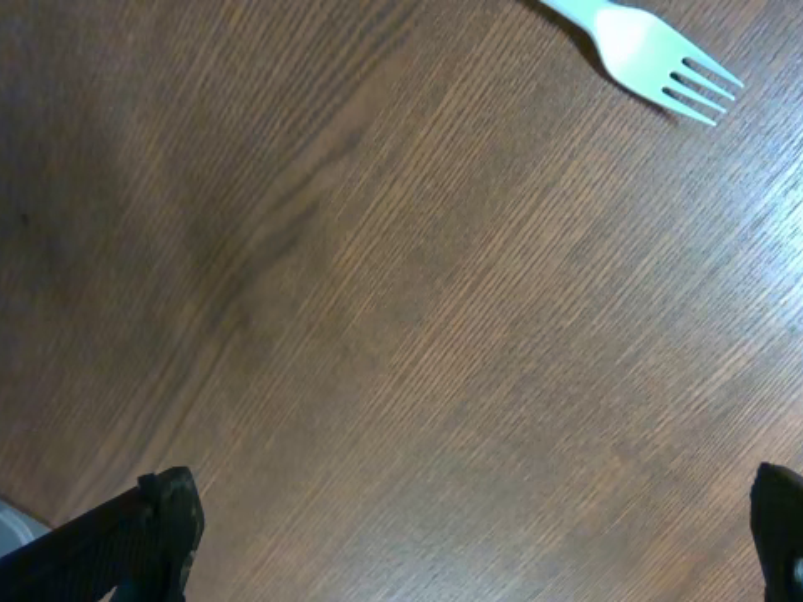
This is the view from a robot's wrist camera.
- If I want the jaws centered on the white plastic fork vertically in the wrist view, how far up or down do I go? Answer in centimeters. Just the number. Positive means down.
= -7.1
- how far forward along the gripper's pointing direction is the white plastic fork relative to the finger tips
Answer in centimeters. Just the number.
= 15.2
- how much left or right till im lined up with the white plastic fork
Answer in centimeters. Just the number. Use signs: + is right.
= +6.9
